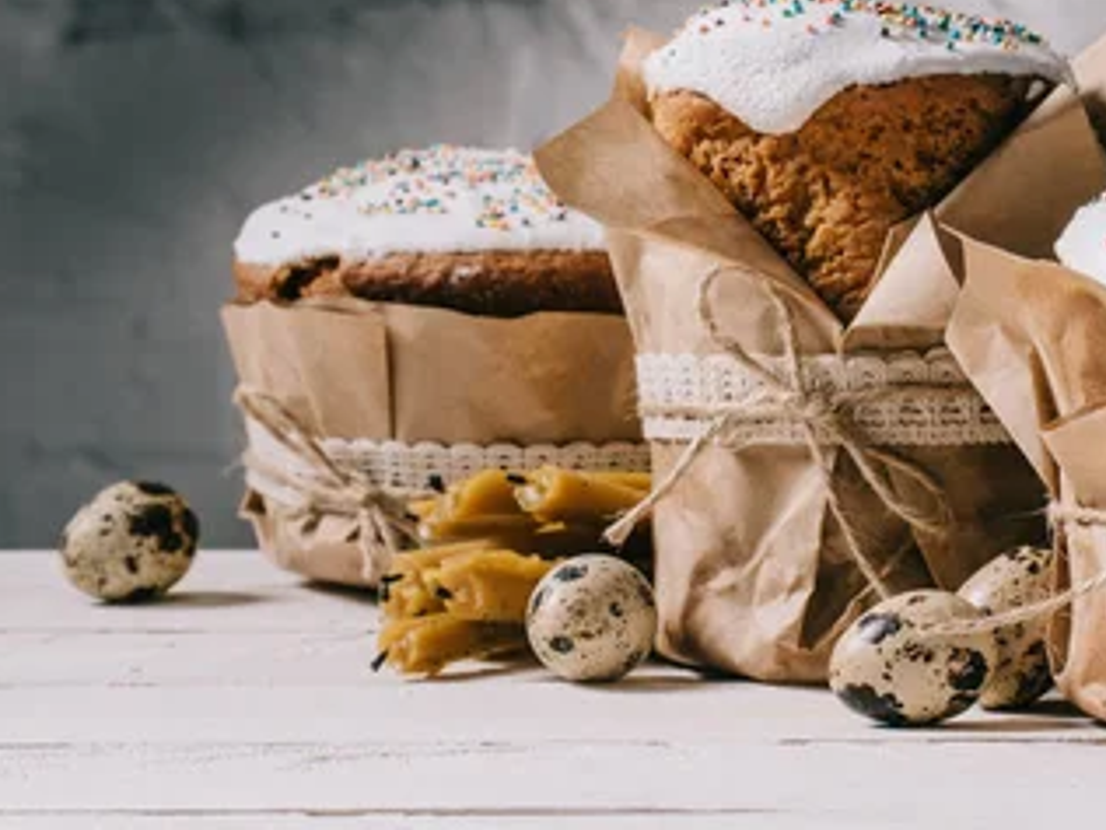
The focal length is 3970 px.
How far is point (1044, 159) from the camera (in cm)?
88.8
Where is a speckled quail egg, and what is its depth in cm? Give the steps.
Position in the image: (1023, 639)
Opposite edges: (1016, 548), (1016, 705)
Span in pixels = 705 − 548 = 157 px
Physical span ≈ 3.3 cm
Depth = focal length × physical span / span in pixels = 3970 × 3.3 / 157 = 83.4 cm
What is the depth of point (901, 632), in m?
0.826
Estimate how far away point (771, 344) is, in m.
0.876
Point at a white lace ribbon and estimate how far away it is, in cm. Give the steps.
Position in the image: (841, 376)
Opposite edges: (642, 393), (995, 415)
Span in pixels = √((995 − 642)² + (415 − 393)²) = 354 px
Physical span ≈ 7.8 cm
Depth = focal length × physical span / span in pixels = 3970 × 7.8 / 354 = 87.5 cm
